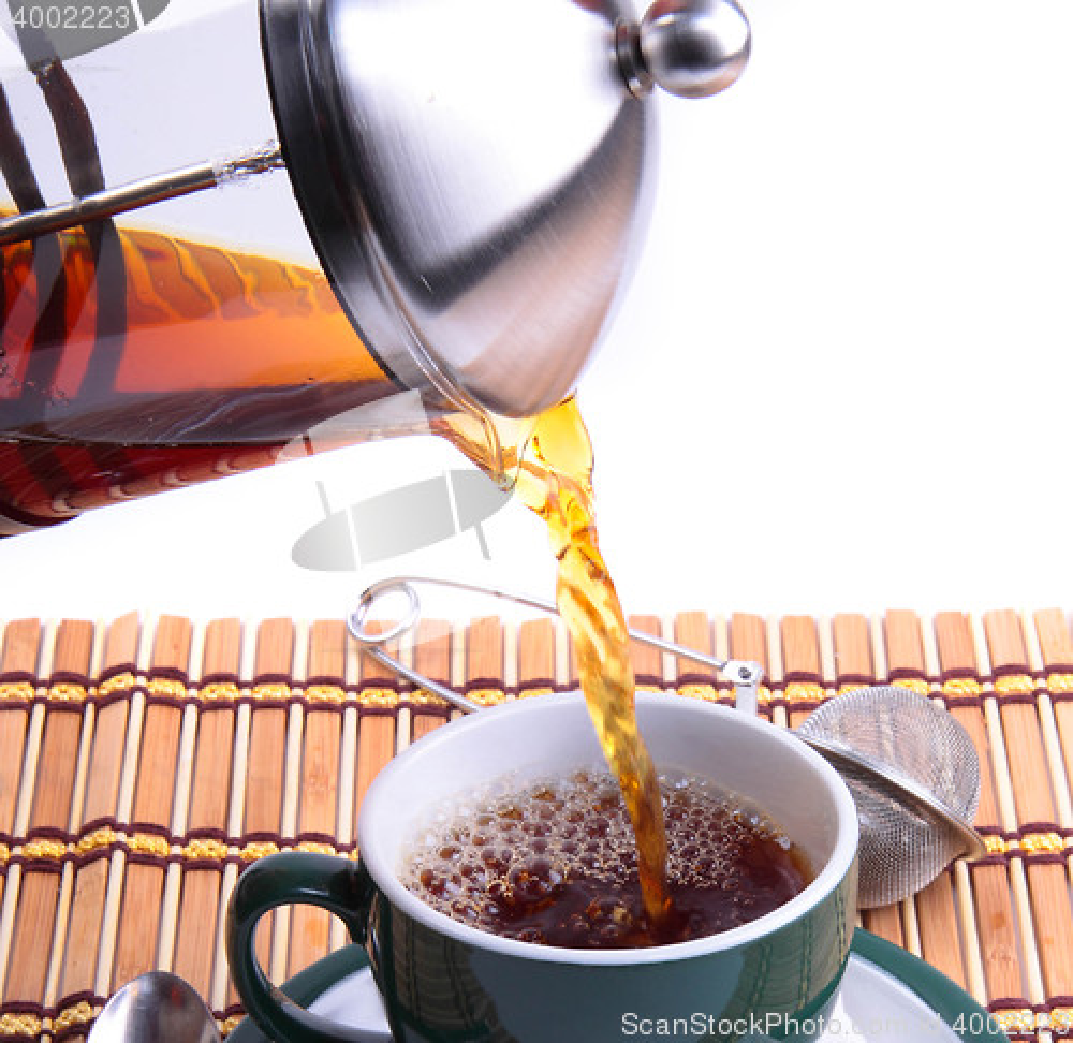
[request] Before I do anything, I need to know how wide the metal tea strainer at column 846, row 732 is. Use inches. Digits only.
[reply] 1.8
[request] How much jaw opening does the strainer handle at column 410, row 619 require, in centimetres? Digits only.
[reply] 2.5
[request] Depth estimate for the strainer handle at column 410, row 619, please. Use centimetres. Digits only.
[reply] 48.9
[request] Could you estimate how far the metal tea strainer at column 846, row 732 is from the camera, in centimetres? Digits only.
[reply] 48.0
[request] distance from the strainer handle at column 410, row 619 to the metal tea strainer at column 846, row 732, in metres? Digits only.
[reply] 0.099
